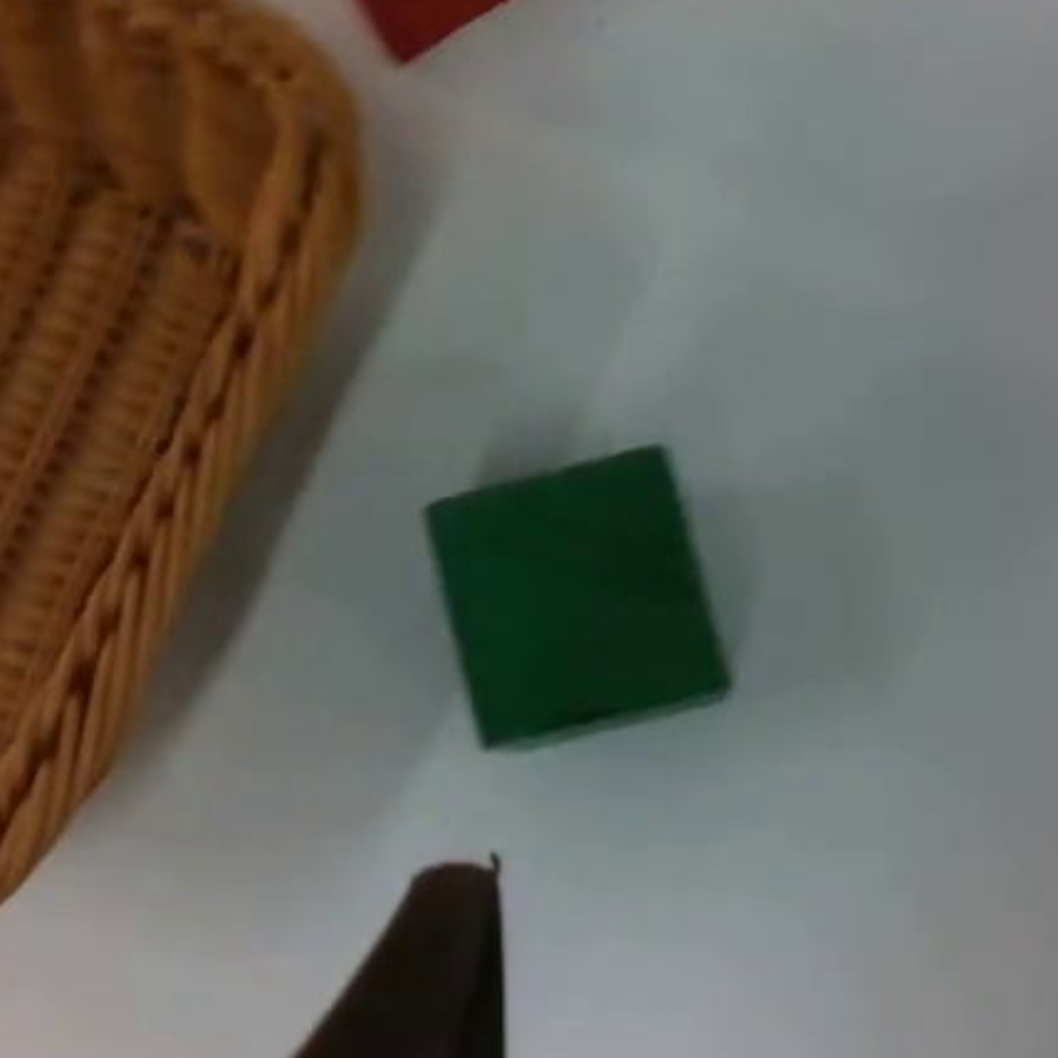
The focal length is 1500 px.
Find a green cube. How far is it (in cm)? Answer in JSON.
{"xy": [572, 572], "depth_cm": 28.2}
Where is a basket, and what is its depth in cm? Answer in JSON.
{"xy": [70, 169], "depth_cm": 34.9}
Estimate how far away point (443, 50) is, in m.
0.360
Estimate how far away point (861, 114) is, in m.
0.348
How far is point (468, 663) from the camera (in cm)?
28.1
